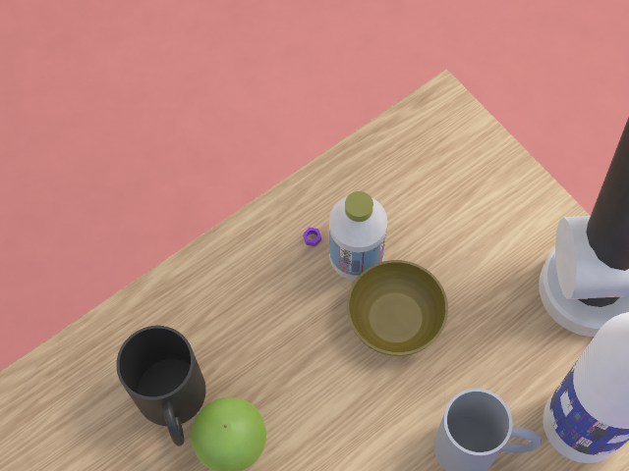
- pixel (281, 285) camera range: 46.6 in
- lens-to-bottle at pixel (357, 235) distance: 42.9 in
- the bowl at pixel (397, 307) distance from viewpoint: 45.9 in
